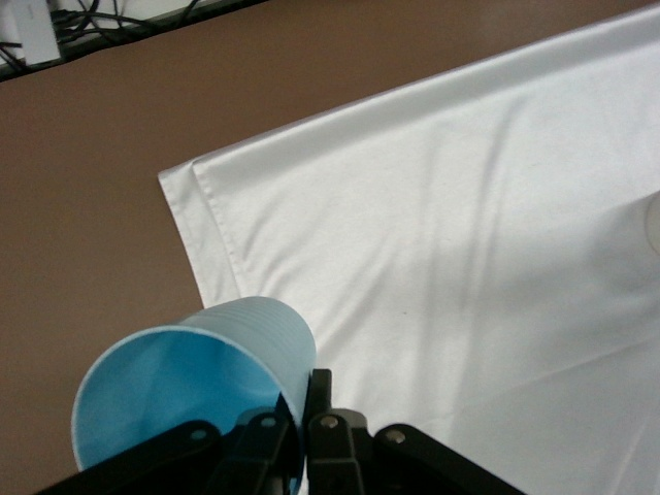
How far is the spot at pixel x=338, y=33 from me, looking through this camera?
approx. 0.438 m
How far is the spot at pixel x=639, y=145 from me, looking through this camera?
approx. 0.425 m
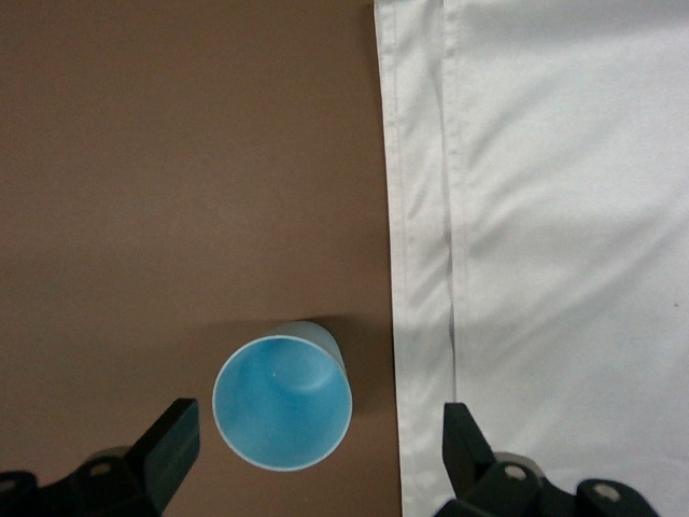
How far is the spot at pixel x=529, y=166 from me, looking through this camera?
approx. 0.292 m
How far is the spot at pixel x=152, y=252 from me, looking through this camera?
approx. 0.305 m
